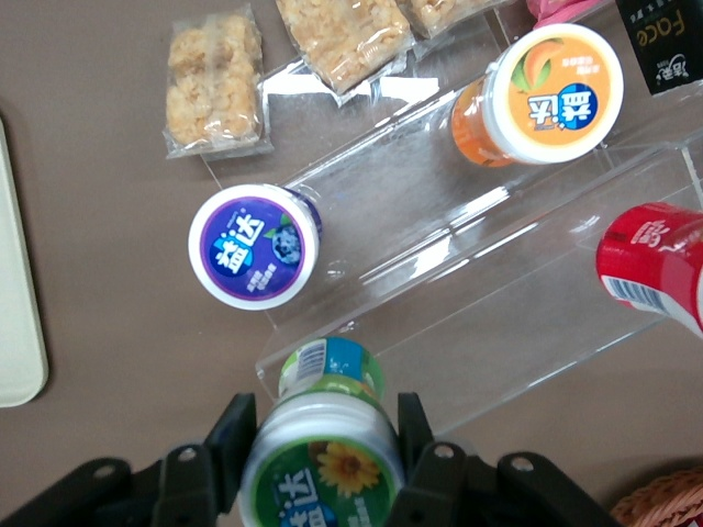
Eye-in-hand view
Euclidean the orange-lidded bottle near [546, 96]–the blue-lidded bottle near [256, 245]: 14 cm.
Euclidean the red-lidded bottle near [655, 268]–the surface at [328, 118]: 25 cm.
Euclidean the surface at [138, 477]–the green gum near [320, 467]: 5 cm.
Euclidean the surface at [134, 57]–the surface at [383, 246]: 25 cm.
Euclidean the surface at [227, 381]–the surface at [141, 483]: 28 cm.
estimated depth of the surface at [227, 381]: 37 cm.
